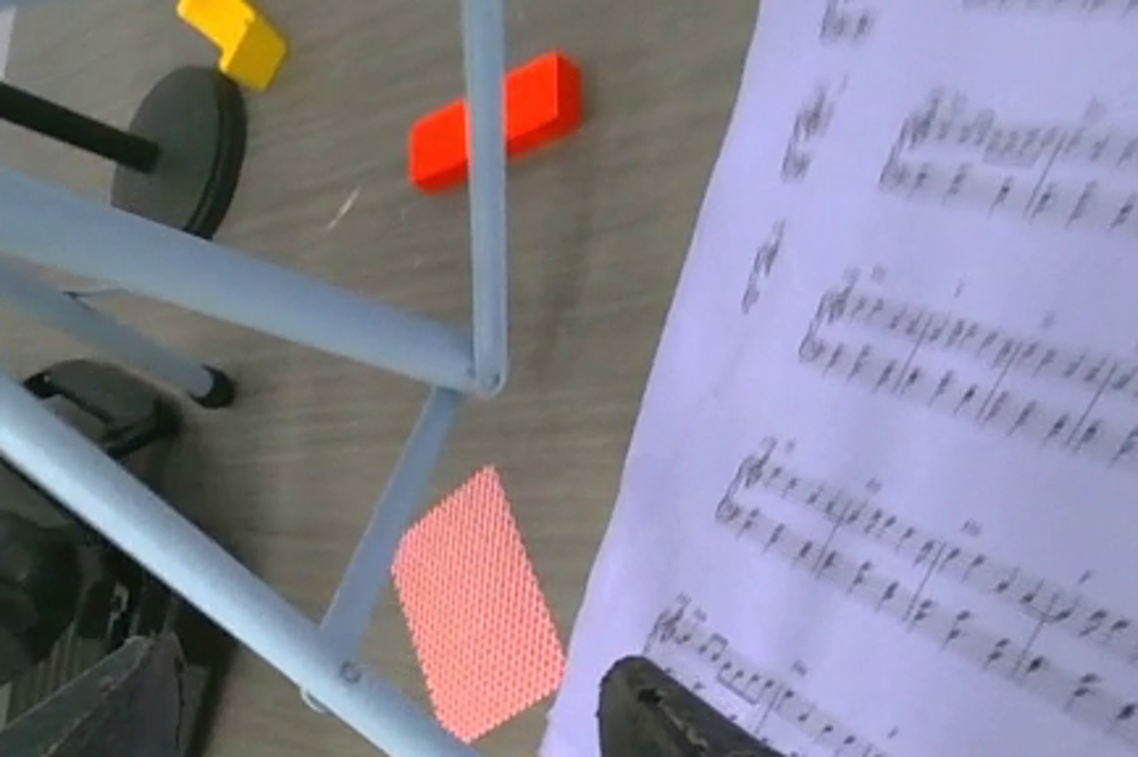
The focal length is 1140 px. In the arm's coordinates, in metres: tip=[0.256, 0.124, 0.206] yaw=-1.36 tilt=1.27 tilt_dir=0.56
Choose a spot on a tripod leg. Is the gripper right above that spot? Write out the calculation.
Tripod leg: pixel (156, 272)
Going straight down, the gripper lands at: (949, 722)
Gap right in the image ≈ -0.120 m
Gap up in the image ≈ 0.109 m
Image right, in the arm's axes = (cos(yaw), sin(yaw)) = (cos(-1.36), sin(-1.36)) = (0.209, -0.978)
Image up, in the arm's axes = (-sin(yaw), cos(yaw)) = (0.978, 0.209)
Move = gap right · image right + gap up · image up = -0.120 · (0.209, -0.978) + 0.109 · (0.978, 0.209) = (0.082, 0.140) m
New position = tip + move = (0.256, 0.124) + (0.082, 0.140) = (0.338, 0.264) m
Length of the move = √(0.082² + 0.140²) = 0.162 m
Lined up (within 0.02 m)? 0.162 ≥ 0.02, so no
